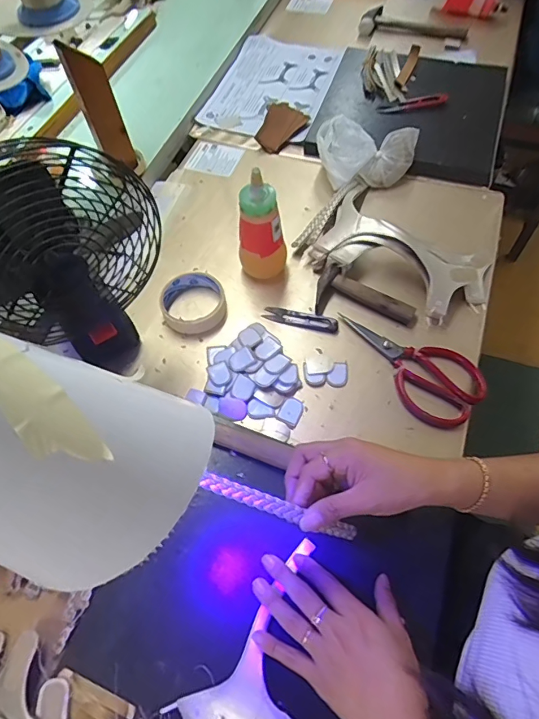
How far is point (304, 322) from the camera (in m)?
0.60
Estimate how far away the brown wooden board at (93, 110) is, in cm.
64.2
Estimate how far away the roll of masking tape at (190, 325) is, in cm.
61.5
